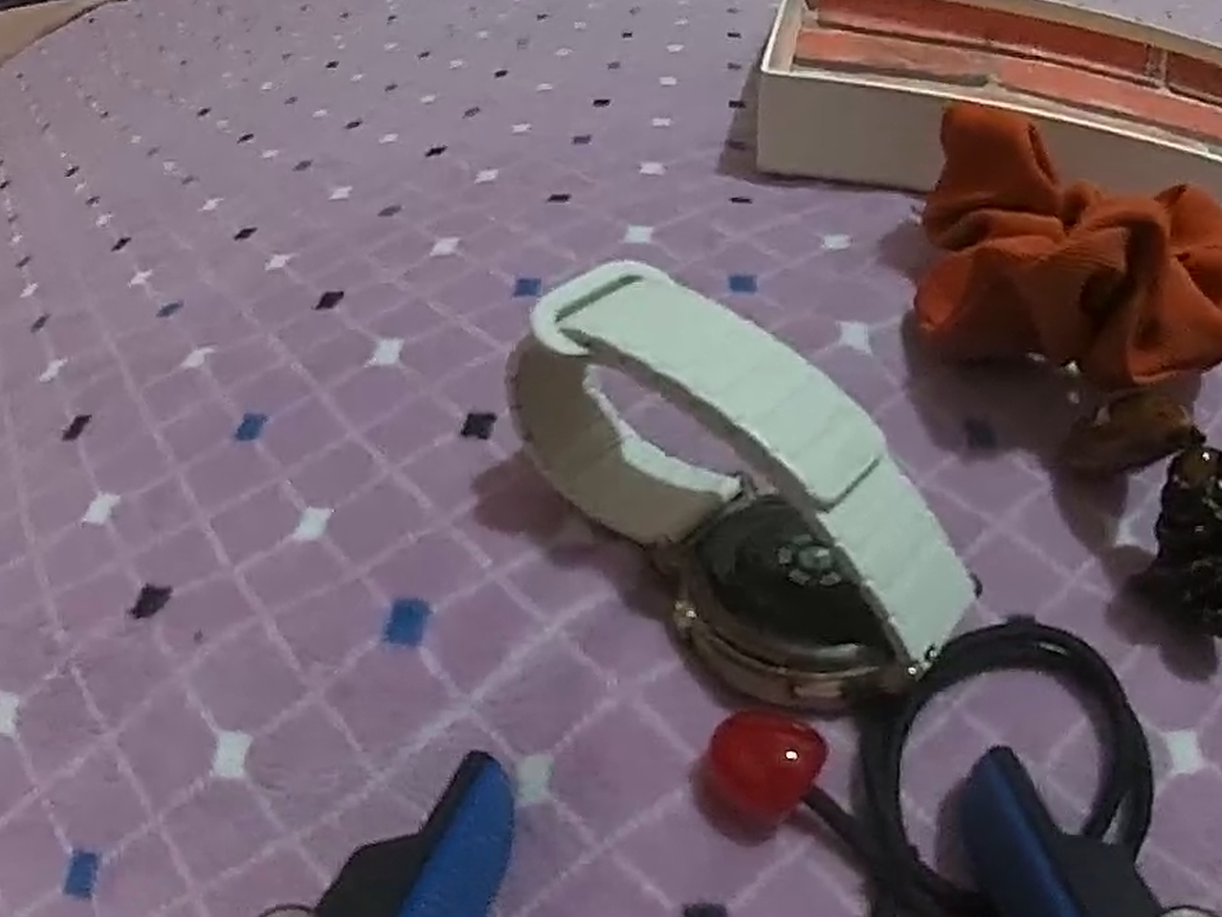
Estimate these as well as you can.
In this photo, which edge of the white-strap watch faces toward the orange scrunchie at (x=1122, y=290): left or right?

right

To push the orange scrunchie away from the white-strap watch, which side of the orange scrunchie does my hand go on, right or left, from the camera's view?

left

